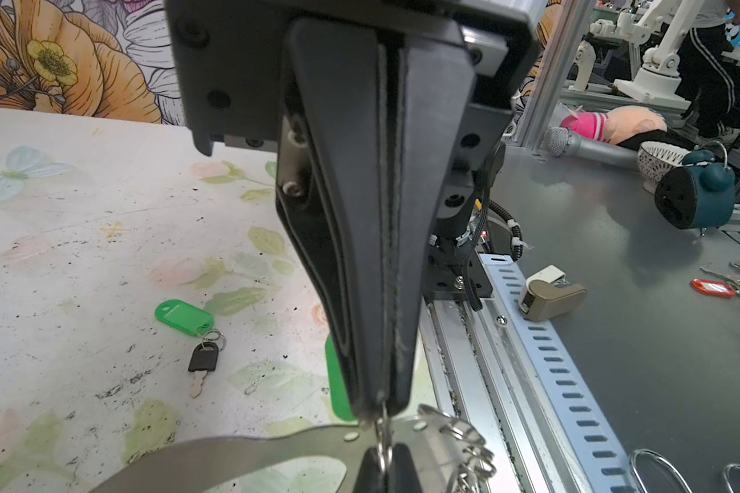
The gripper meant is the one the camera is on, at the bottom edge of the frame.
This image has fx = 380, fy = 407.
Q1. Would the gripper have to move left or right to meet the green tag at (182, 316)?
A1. Left

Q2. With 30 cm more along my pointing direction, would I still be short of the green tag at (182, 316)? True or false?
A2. False

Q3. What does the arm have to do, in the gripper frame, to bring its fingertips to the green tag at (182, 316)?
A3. Left by 16.5 cm, down by 9.3 cm and forward by 18.9 cm

